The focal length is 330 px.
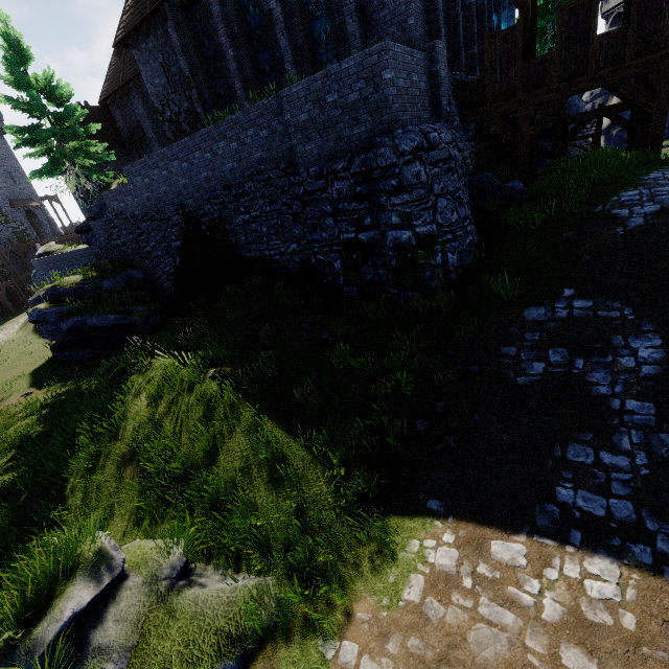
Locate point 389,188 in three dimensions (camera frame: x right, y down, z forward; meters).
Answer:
(1.47, -3.91, 8.96)

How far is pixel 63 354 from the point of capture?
17812 mm

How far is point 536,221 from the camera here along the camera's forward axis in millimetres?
9305

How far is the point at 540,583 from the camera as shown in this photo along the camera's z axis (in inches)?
160

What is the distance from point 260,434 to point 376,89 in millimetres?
9018

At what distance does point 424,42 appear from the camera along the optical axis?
1223 centimetres

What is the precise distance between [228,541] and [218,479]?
1.37 meters

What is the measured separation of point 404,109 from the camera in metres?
9.05

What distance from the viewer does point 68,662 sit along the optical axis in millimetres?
4141

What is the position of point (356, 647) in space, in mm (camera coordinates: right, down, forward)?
(283, 3945, 4215)

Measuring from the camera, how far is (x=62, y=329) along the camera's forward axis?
17000 mm

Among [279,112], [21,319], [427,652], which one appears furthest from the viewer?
[21,319]

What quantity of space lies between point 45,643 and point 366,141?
37.1 ft

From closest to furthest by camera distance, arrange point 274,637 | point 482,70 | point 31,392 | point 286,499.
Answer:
point 274,637 → point 286,499 → point 31,392 → point 482,70

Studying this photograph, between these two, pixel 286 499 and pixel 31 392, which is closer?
pixel 286 499

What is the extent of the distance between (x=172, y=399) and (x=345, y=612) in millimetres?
7092

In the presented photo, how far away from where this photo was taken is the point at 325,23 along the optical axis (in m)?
12.6

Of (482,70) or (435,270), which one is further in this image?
(482,70)

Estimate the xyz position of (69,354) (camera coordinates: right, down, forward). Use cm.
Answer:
(-1394, 107, 1759)

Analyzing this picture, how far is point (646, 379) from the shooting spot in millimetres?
5246

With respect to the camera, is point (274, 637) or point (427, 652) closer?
point (427, 652)

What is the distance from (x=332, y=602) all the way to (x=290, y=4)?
18.3m

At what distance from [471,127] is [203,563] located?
18.4 metres
